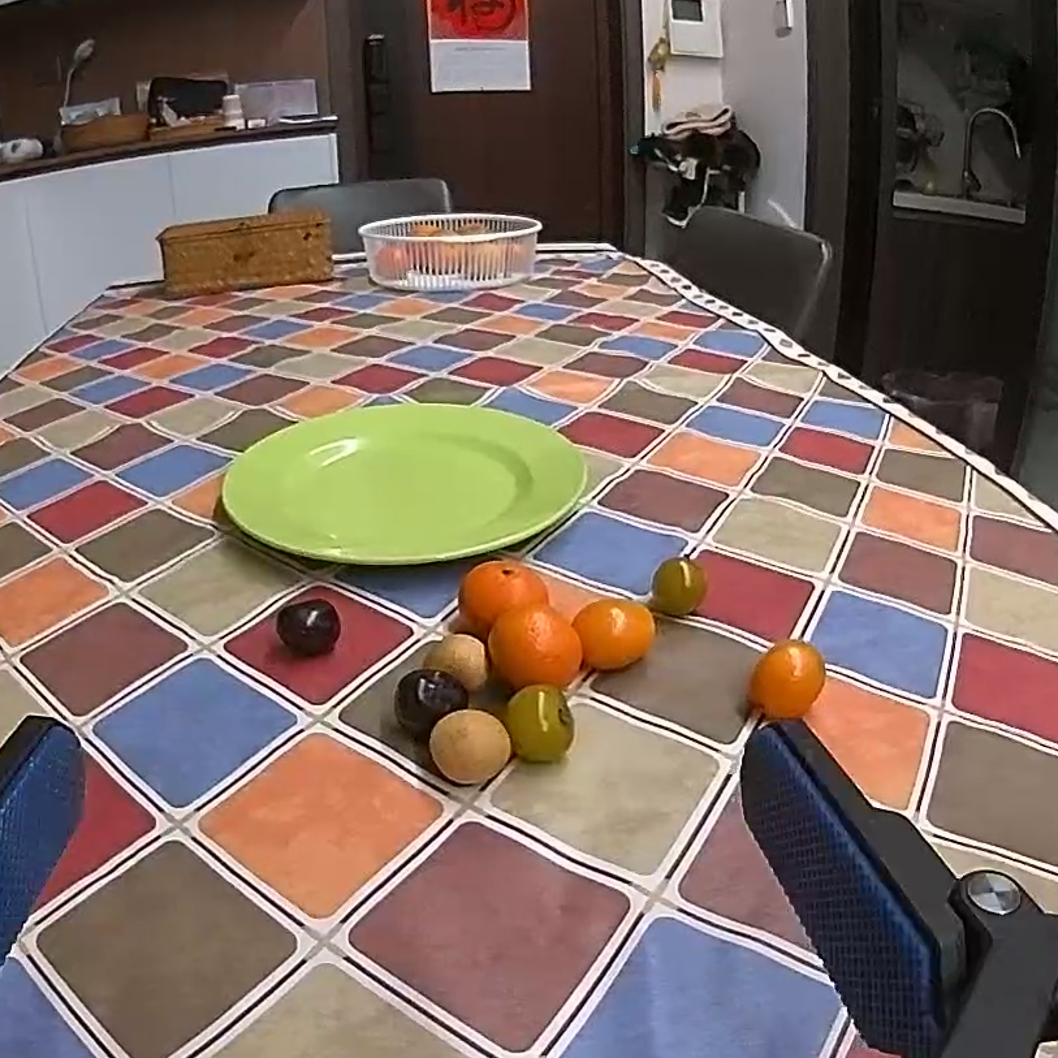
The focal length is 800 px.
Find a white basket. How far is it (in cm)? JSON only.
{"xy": [449, 247], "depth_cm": 101.4}
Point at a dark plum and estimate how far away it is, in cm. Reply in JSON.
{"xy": [430, 698], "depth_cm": 29.5}
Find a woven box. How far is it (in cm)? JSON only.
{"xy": [246, 251], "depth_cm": 110.4}
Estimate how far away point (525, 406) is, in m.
0.630
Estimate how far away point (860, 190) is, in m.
1.795
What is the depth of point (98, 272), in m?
2.054
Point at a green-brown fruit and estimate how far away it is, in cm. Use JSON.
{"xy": [540, 721], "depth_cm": 28.1}
